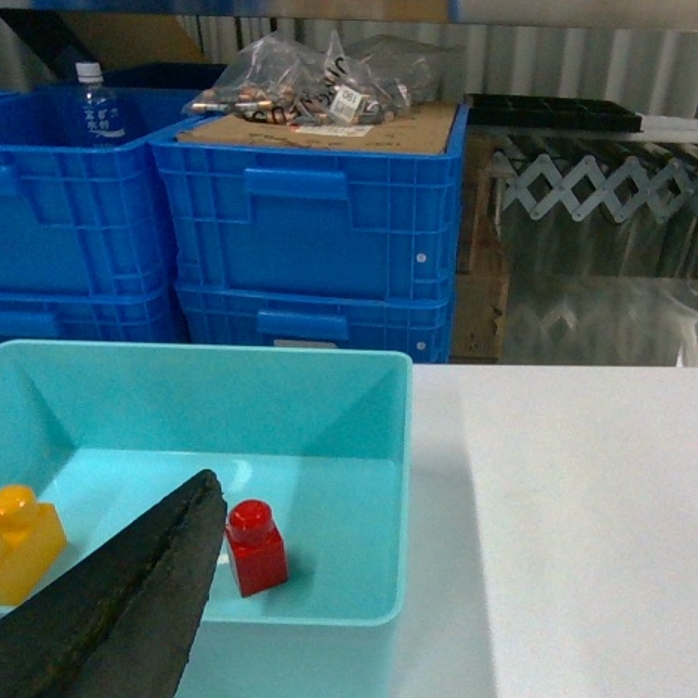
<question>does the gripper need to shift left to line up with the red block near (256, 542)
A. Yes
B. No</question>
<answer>A.</answer>
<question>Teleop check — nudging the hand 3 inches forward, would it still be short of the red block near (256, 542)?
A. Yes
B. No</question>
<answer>A.</answer>
